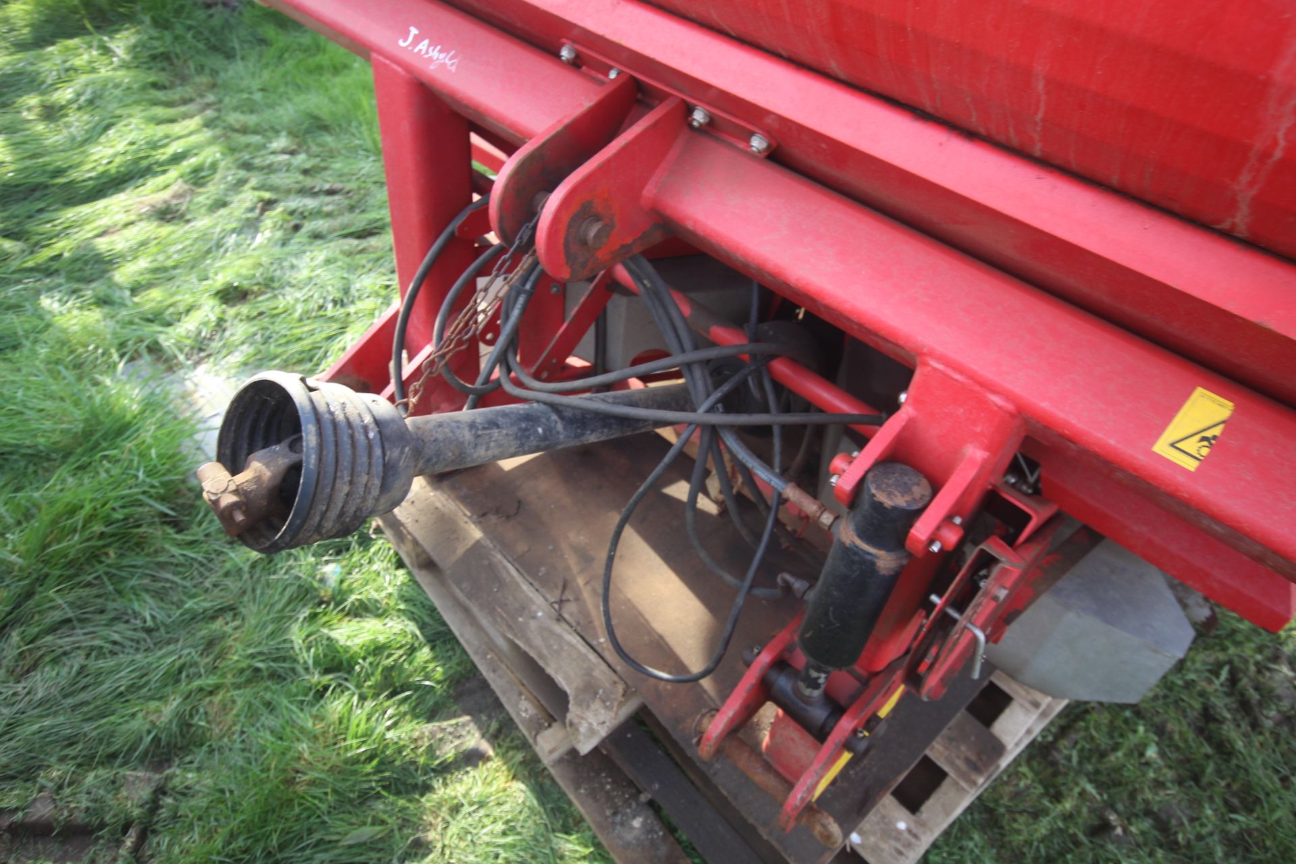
Compared with the metal bracket at 611,201, is the yellow sticker on frame at 1194,429 farther from the camera? Return JSON.
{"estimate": false}

What's the as-the-crow-flies distance from the metal bracket at 611,201 to the surface at 643,183 (cm)? Return JSON.
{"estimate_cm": 6.0}

Camera-wise, the surface at 934,335 or the surface at 1290,268, which is closer? Return JSON.
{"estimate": "surface at 1290,268"}

